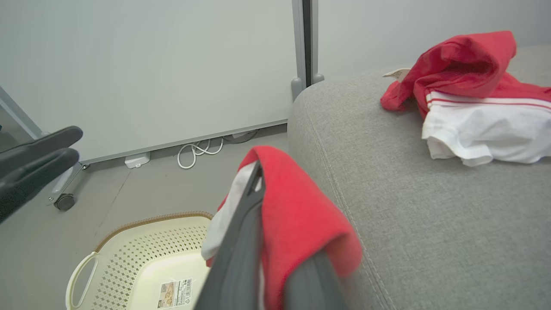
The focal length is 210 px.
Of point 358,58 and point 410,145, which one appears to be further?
point 358,58

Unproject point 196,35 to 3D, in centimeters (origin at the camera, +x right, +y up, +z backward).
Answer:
(-23.1, 34.7, -61.4)

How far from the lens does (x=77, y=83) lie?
649mm

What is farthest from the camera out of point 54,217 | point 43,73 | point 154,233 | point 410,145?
point 54,217

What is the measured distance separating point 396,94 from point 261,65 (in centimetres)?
50.1

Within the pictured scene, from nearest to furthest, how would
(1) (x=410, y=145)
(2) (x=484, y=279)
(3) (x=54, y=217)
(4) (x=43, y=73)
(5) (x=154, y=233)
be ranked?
(2) (x=484, y=279)
(1) (x=410, y=145)
(5) (x=154, y=233)
(4) (x=43, y=73)
(3) (x=54, y=217)

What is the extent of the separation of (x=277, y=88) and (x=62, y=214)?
0.925 m

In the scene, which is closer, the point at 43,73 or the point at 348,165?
the point at 348,165

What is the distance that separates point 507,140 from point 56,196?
46.04 inches

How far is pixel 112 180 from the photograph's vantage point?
2.792 ft

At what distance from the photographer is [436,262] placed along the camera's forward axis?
6.73 inches

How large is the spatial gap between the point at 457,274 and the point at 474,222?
0.052 m

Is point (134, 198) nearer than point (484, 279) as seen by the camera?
No

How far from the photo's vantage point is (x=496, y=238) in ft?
0.552

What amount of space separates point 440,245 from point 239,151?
0.752 metres

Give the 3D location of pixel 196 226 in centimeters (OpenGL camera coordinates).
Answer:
(-18.6, -17.5, -50.5)

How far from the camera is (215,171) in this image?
80.7 cm

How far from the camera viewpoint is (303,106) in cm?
42.7

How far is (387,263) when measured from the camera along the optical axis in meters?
0.186

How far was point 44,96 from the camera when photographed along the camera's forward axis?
658mm

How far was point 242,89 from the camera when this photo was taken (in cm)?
74.2

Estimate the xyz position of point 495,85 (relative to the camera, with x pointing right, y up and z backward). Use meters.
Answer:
(0.206, 0.064, -0.185)

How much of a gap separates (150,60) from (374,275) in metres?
0.765
